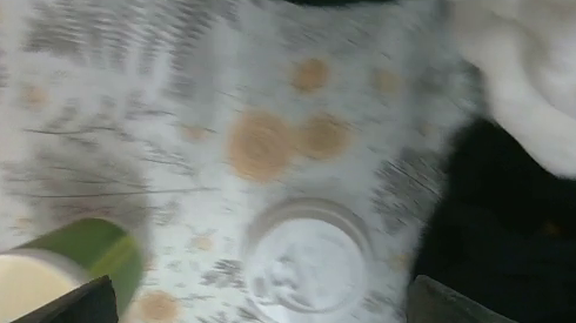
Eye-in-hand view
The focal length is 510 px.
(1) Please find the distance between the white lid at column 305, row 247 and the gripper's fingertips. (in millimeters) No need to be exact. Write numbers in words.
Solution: Two hundred millimetres.
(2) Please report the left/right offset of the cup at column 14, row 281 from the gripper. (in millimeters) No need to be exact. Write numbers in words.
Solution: Left one hundred twenty-four millimetres.
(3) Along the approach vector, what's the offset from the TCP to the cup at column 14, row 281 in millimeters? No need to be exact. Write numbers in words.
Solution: Fifty-eight millimetres.
